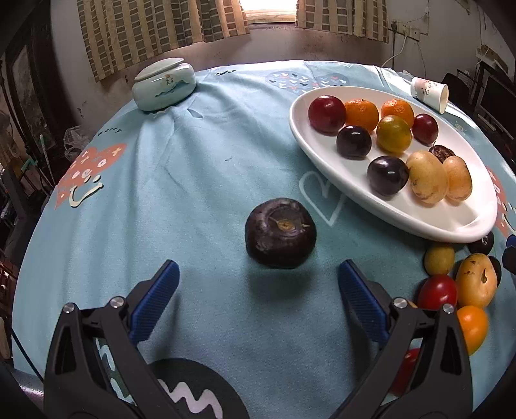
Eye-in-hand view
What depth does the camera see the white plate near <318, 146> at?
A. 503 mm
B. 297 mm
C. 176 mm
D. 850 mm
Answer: C
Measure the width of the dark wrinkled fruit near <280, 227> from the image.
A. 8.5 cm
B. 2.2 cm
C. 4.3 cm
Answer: C
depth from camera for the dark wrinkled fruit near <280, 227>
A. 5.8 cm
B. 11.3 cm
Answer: B
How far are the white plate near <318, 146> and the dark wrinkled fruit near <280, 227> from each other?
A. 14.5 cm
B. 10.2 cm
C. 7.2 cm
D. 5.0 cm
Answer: B
